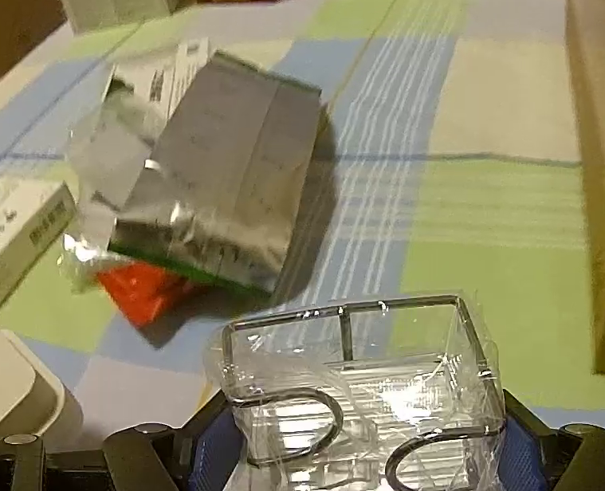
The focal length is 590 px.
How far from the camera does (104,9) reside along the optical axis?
628mm

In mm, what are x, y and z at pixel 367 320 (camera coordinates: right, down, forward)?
(15, 17, 139)

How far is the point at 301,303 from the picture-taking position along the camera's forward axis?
0.289m

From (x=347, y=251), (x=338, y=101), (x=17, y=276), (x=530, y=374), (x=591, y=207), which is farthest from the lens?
(x=338, y=101)

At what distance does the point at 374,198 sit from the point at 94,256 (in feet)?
0.530

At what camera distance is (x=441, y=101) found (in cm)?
40.3

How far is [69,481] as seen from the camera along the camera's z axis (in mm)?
83

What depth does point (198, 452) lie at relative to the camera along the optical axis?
0.340 ft

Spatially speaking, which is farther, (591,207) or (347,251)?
(347,251)

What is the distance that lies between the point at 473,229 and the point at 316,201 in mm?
93

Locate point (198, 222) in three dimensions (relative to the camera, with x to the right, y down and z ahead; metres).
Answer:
(-0.047, -0.010, 0.267)

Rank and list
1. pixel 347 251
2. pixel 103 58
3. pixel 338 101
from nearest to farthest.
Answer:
1. pixel 347 251
2. pixel 338 101
3. pixel 103 58

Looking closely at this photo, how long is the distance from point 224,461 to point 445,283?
0.191 meters

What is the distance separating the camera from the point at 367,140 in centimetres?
38.1

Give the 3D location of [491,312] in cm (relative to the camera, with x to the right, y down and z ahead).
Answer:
(8.6, 3.1, 26.3)

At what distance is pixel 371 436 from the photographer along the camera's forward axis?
0.112 metres

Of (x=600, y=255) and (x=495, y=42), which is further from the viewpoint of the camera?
(x=495, y=42)

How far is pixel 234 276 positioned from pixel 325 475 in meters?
0.169

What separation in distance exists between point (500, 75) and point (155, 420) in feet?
1.112

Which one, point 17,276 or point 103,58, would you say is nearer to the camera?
point 17,276

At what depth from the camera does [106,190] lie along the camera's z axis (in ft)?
1.124

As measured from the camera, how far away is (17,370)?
0.180 meters

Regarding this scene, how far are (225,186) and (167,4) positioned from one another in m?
0.431
